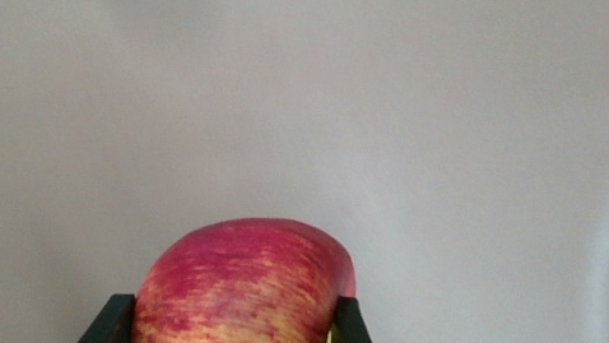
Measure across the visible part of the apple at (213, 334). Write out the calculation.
Physical size ~ 5.3 cm
Opposite edges: (133, 334), (328, 334)
Size in the image = 328 - 133 = 195 px
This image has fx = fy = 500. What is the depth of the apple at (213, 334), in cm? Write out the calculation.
Distance from the camera = focal length * physical size / size in the image = 500 * 5.3 / 195 = 13.6 cm
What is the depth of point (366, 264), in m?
0.444
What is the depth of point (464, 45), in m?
0.397
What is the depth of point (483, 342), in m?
0.468
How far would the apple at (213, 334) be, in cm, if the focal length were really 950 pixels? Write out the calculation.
Distance from the camera = focal length * physical size / size in the image = 950 * 5.3 / 195 = 25.8 cm
